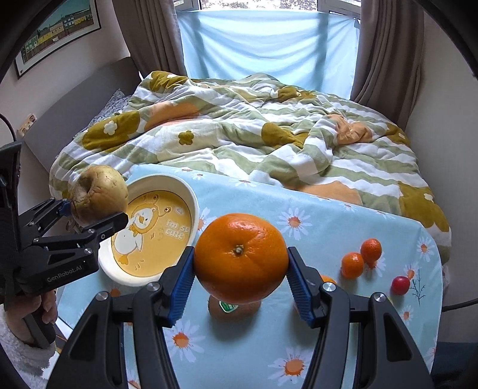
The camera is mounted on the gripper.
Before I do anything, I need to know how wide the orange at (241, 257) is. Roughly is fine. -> 5cm.
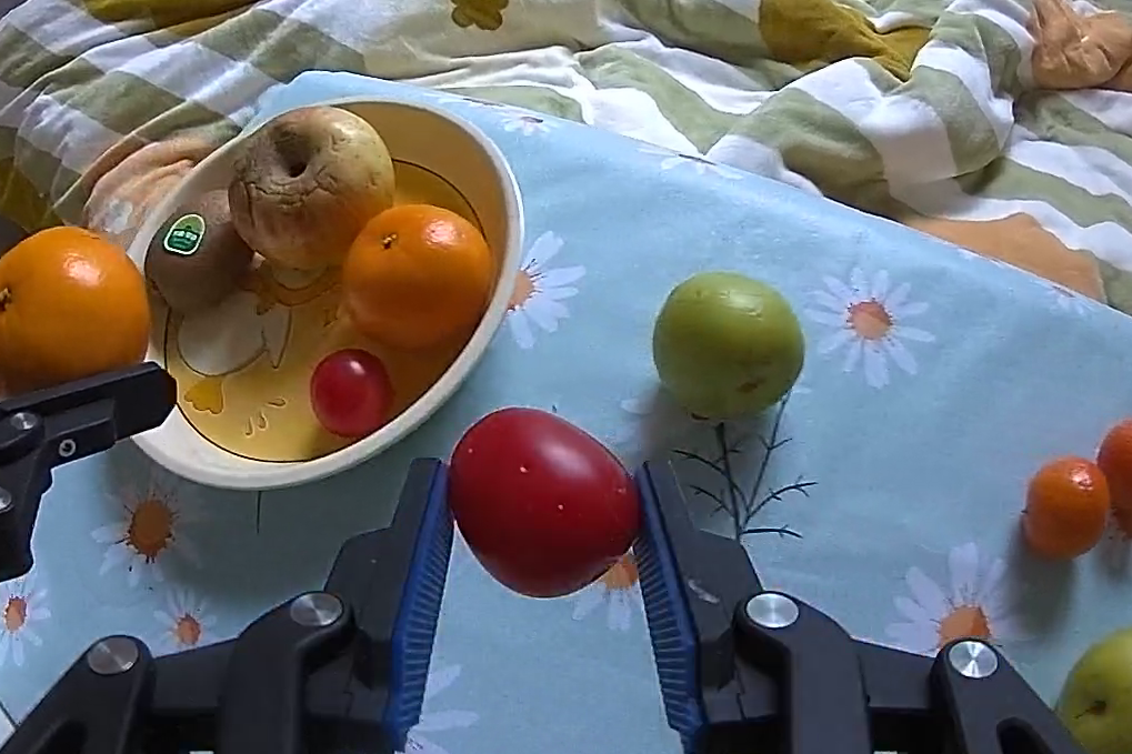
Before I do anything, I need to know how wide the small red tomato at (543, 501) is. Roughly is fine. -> 3cm.
